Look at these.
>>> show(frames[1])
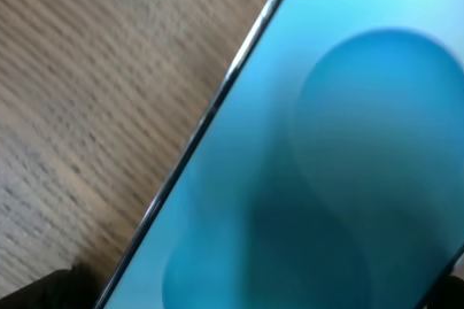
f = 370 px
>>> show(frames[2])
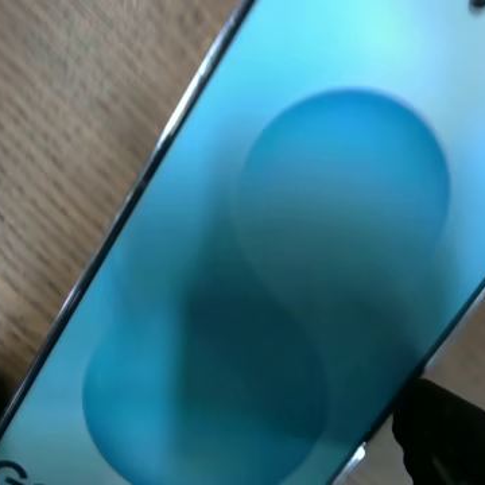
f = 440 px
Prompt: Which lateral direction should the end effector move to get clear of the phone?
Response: Left

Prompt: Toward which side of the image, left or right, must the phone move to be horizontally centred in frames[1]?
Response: Left

